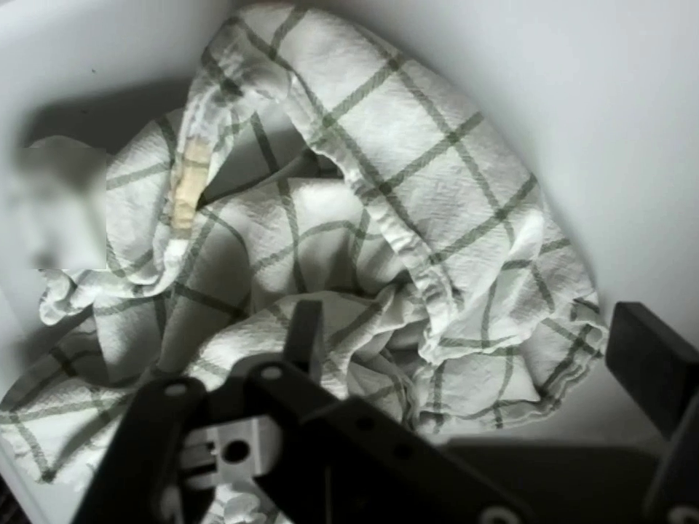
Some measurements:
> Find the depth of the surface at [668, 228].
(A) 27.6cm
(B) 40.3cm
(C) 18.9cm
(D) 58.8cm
(A) 27.6cm
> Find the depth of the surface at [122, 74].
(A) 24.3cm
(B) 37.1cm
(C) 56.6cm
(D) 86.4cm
(A) 24.3cm
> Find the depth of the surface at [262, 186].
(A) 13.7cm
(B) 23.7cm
(B) 23.7cm
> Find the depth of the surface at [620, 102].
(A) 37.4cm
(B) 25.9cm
(B) 25.9cm
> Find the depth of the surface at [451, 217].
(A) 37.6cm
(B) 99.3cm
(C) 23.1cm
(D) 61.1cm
(C) 23.1cm
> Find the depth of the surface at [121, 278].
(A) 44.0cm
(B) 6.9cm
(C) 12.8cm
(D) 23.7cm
(D) 23.7cm
